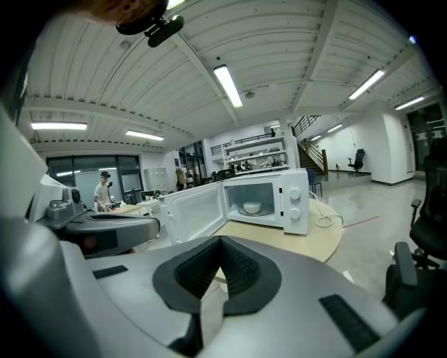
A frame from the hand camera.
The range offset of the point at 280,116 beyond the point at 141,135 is 0.7 m.
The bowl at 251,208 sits 0.5 m from the camera.
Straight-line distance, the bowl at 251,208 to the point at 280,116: 3.8 m.
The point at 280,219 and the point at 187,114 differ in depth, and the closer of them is the point at 280,219.
